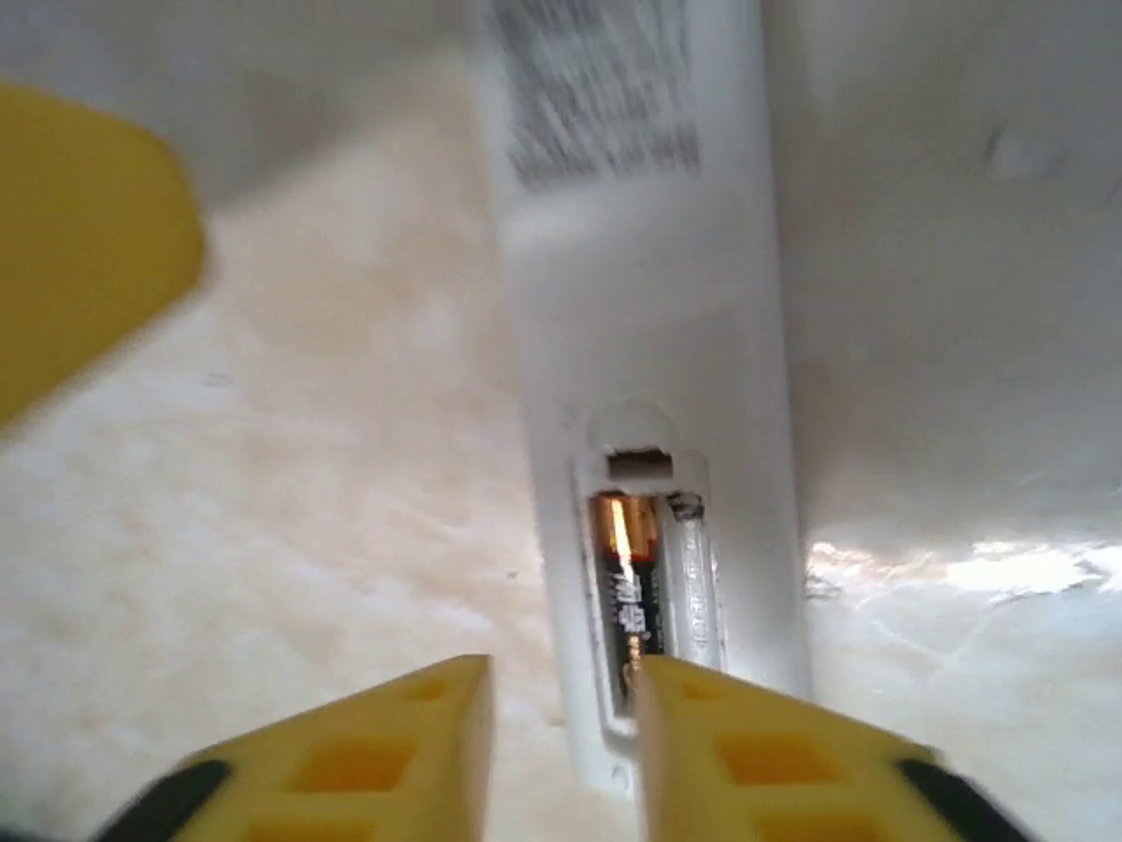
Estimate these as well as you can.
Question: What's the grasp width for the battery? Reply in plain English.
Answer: roughly 1.1cm

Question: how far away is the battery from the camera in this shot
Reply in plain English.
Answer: 12.4cm or so.

